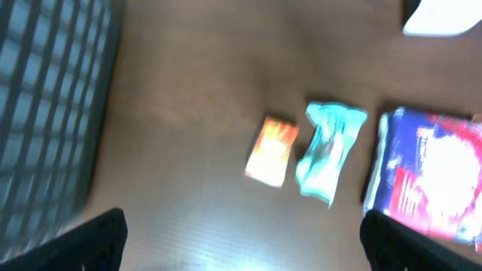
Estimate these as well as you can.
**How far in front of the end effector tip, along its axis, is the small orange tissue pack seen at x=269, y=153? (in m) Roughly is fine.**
About 0.19 meters, forward only.

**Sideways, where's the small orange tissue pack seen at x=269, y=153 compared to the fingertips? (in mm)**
Something like 34 millimeters to the right.

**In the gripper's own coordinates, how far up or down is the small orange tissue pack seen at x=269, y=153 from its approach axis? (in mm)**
Go 81 millimeters down.

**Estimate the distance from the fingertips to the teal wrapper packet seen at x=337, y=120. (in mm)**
Something like 240 millimeters.

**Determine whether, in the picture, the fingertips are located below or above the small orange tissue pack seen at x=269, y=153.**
The fingertips appear below the small orange tissue pack seen at x=269, y=153 in the picture.

